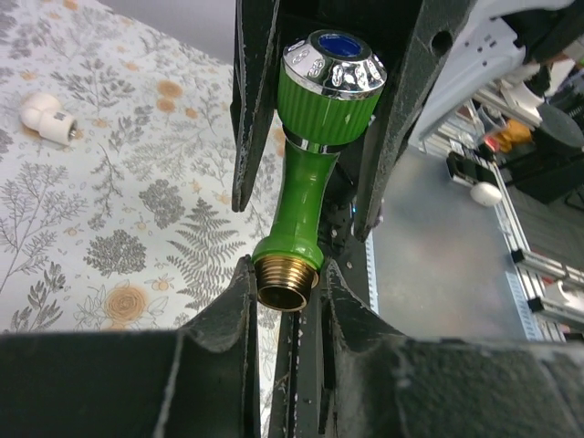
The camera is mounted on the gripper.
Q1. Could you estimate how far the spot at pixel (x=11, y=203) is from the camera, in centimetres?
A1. about 37.6 cm

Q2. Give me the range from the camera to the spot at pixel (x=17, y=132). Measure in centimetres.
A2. about 42.0 cm

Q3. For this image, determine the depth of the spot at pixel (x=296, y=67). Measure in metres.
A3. about 0.129 m

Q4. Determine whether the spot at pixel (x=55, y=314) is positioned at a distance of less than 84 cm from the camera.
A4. yes

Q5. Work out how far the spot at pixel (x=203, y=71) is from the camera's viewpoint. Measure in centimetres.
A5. about 63.8 cm

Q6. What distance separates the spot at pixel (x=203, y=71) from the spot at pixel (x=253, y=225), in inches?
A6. about 12.7 in

